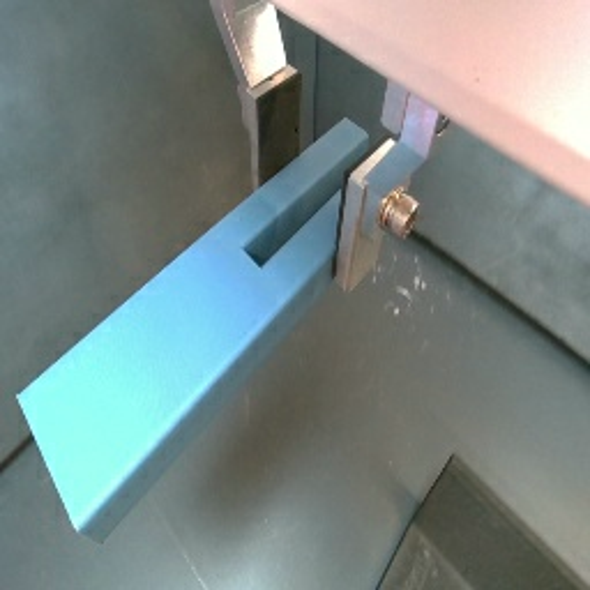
Of the spot at pixel column 220, row 210 and the spot at pixel column 222, row 365, the shallower in depth is the spot at pixel column 222, row 365.
Measured point to point, the spot at pixel column 220, row 210 and the spot at pixel column 116, row 289 are 93 mm apart.
Relative to the camera, the spot at pixel column 146, row 535 sits at a depth of 218 mm.
Measured from the camera, the farther of the spot at pixel column 116, row 289 and the spot at pixel column 441, row 522 is the spot at pixel column 116, row 289.
From the lens, the spot at pixel column 266, row 47 is about 124 mm away.
The estimated depth of the spot at pixel column 229, row 498 from the camera is 226 mm.
A straight line from the spot at pixel column 266, row 47 to the spot at pixel column 222, row 365 would be 83 mm long.
The segment joining the spot at pixel column 146, row 535 and the spot at pixel column 441, row 522 has a length of 174 mm.
